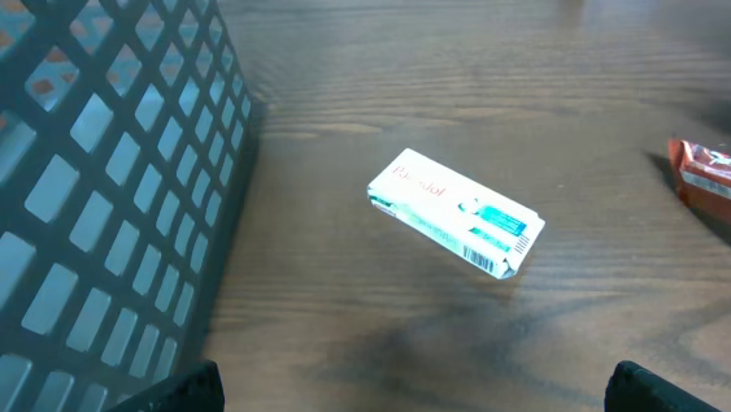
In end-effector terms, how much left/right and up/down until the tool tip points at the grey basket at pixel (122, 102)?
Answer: left 14.0 centimetres, up 4.1 centimetres
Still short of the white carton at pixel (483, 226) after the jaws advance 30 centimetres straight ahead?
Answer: nope
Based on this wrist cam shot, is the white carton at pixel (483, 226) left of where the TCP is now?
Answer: nope
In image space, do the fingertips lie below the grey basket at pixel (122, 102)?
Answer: yep
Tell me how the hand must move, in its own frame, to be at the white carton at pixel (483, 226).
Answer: right 4.9 centimetres, down 5.5 centimetres, forward 20.2 centimetres
